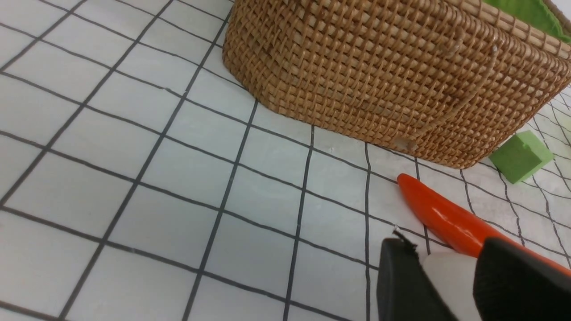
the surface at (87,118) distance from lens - 0.234 m
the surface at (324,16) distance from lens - 0.252 m
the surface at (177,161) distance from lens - 0.240 m
